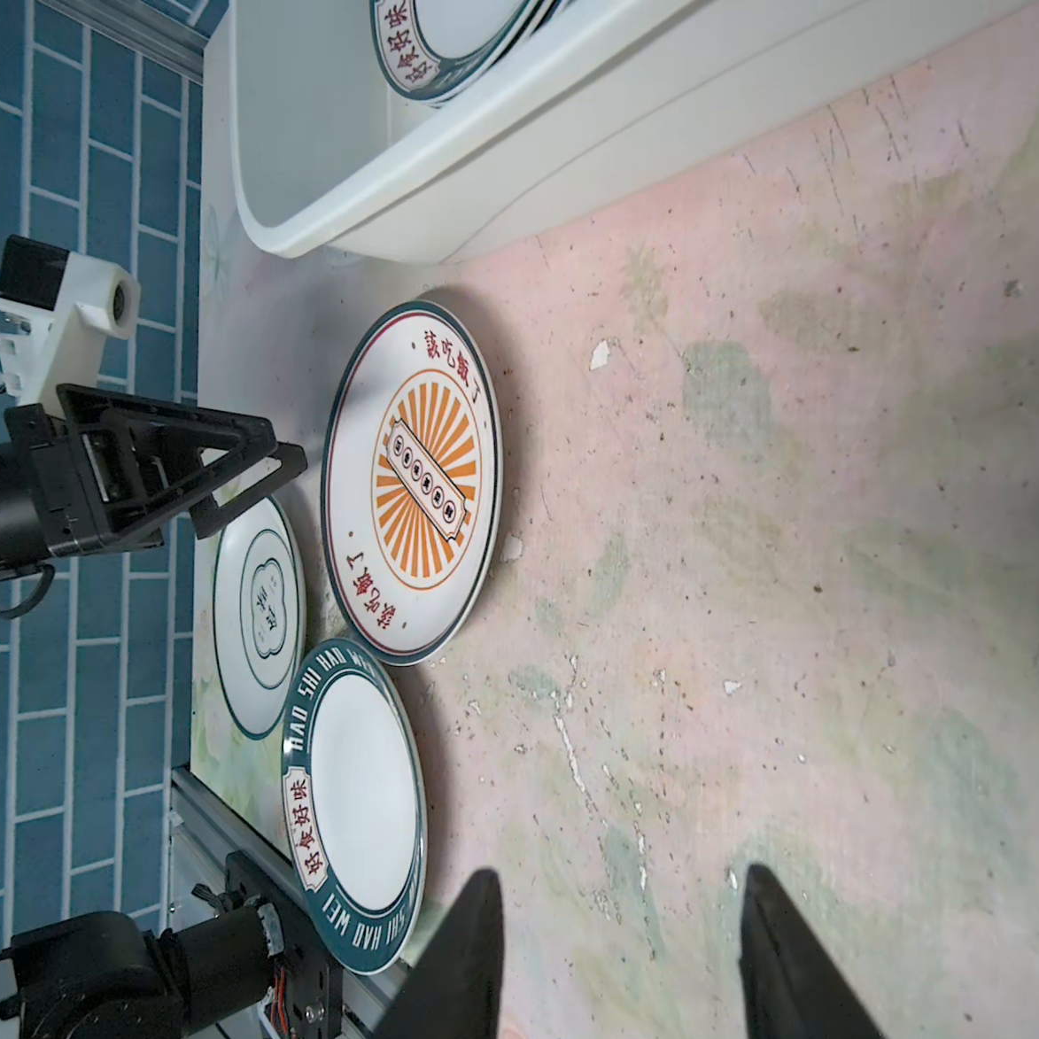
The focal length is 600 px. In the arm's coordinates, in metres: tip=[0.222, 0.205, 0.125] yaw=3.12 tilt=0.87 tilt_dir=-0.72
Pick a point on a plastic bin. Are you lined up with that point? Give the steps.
Plastic bin: at (639, 86)
Spot straight below the gripper: (863, 743)
Error right in the image ~ -0.034 m
Error up in the image ~ 0.171 m
Image right, in the arm's axes = (cos(yaw), sin(yaw)) = (cos(3.12), sin(3.12)) = (-1.000, 0.022)
Image up, in the arm's axes = (-sin(yaw), cos(yaw)) = (-0.022, -1.000)
Move = error right * image right + error up * image up = -0.034 * (-1.000, 0.022) + 0.171 * (-0.022, -1.000) = (0.030, -0.172) m
New position = tip + move = (0.222, 0.205) + (0.030, -0.172) = (0.252, 0.033) m
Distance to move = sqrt(0.030**2 + (-0.172)**2) = 0.175 m
Lined up (within 0.02 m)? 0.175 >= 0.02, so no
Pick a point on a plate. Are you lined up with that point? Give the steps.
Plate: at (410, 500)
Spot straight below the gripper: (863, 743)
Error right in the image ~ -0.243 m
Error up in the image ~ 0.087 m
Image right, in the arm's axes = (cos(yaw), sin(yaw)) = (cos(3.12), sin(3.12)) = (-1.000, 0.022)
Image up, in the arm's axes = (-sin(yaw), cos(yaw)) = (-0.022, -1.000)
Move = error right * image right + error up * image up = -0.243 * (-1.000, 0.022) + 0.087 * (-0.022, -1.000) = (0.241, -0.092) m
New position = tip + move = (0.222, 0.205) + (0.241, -0.092) = (0.463, 0.113) m
Distance to move = sqrt(0.241**2 + (-0.092)**2) = 0.258 m
Lined up (within 0.02 m)? 0.258 >= 0.02, so no
